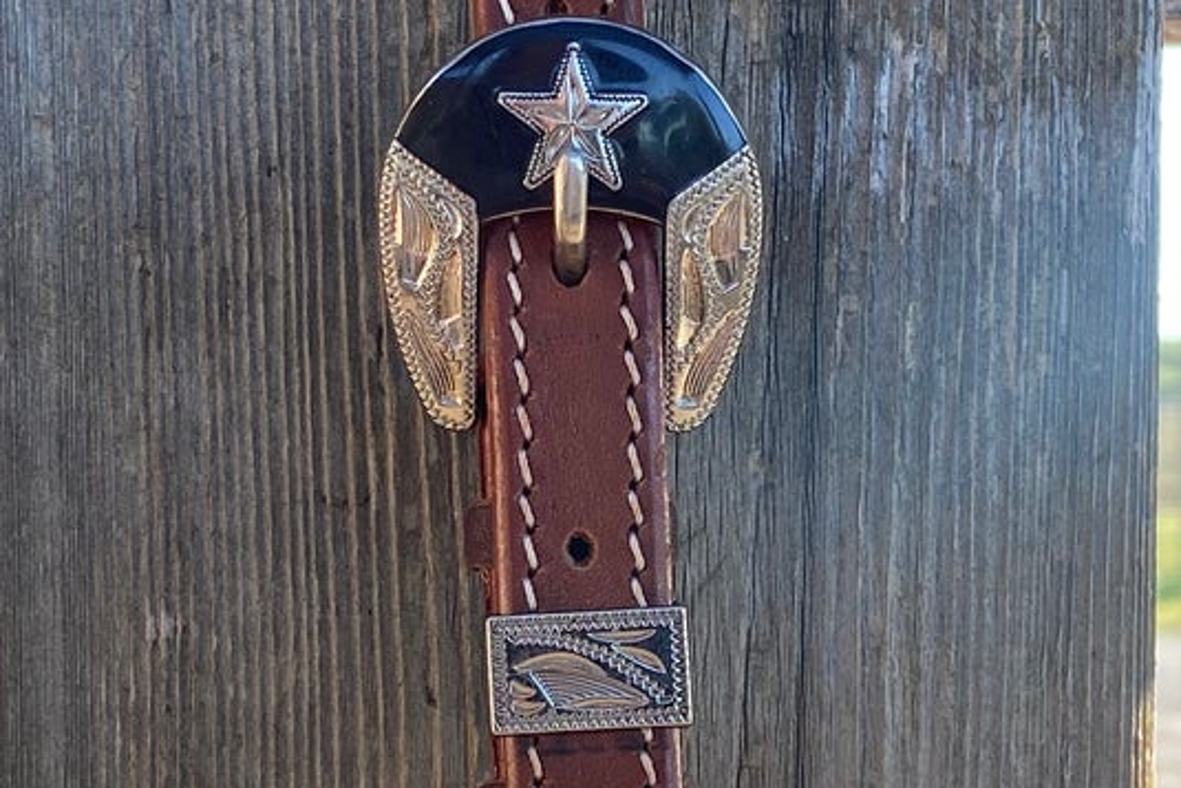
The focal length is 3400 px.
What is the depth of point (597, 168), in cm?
35.5
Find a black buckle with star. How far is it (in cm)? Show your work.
Pixel: (568, 173)
Endpoints: (380, 197), (760, 193)
Size in the image = sqrt((760 - 380)^2 + (197 - 193)^2) = 380 px
Actual size: about 4.0 cm
Distance from the camera = focal length * actual size / size in the image = 3400 * 4.0 / 380 = 35.8 cm
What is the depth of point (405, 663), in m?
0.38
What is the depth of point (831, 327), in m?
0.39
